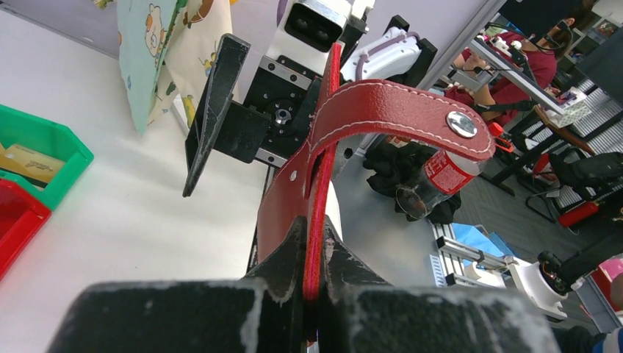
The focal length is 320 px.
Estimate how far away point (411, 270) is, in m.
0.776
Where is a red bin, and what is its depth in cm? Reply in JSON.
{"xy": [24, 213], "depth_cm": 42.6}
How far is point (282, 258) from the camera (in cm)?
8.9
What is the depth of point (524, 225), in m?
3.286
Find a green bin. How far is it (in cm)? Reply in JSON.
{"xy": [26, 130], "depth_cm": 49.2}
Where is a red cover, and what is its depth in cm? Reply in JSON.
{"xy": [372, 106], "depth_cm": 9.9}
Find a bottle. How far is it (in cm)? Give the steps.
Location: (448, 170)
Opposite edges: (425, 162), (451, 196)
Size in pixels = √((451 - 425)² + (196 - 162)²) = 43 px
Physical size ≈ 10.5 cm
Depth = focal length · physical size / size in pixels = 320 · 10.5 / 43 = 78.1 cm
